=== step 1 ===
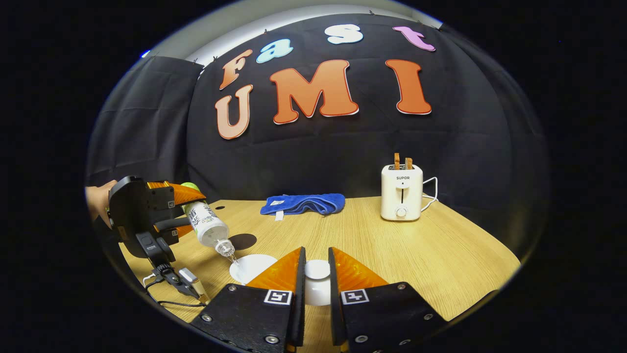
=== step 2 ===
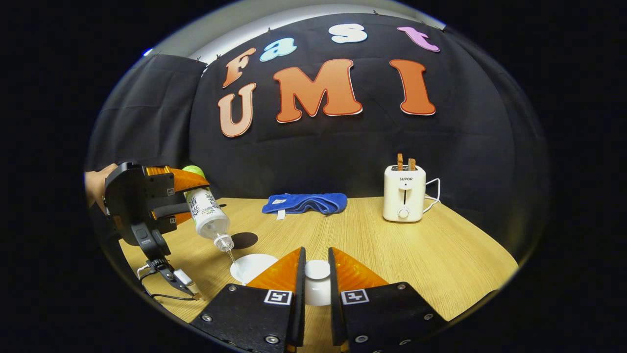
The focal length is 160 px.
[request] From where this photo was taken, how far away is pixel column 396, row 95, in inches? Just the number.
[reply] 17.7
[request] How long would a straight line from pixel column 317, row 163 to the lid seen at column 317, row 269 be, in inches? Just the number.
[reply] 22.2
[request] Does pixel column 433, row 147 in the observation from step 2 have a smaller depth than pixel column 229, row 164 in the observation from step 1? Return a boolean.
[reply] true
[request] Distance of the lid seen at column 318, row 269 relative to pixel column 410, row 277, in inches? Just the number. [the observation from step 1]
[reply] 7.9
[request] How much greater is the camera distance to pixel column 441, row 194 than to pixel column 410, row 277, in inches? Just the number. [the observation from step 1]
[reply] 12.5
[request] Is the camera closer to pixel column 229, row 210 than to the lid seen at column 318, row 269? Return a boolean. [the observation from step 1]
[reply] false
